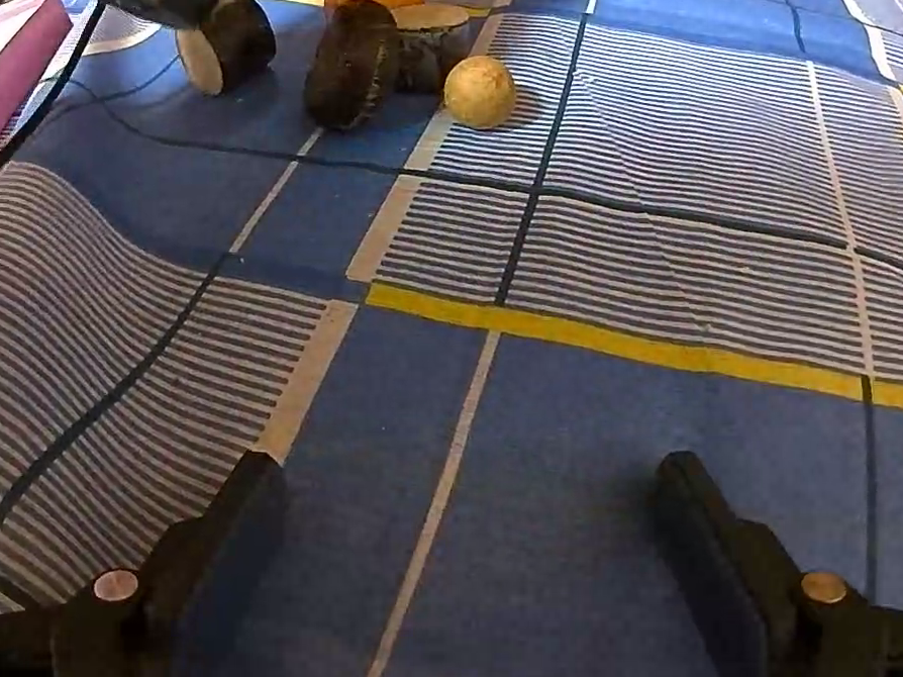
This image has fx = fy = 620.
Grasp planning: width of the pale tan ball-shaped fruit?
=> Probably around 23 mm.
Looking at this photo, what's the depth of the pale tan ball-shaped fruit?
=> The pale tan ball-shaped fruit sits about 180 mm away.
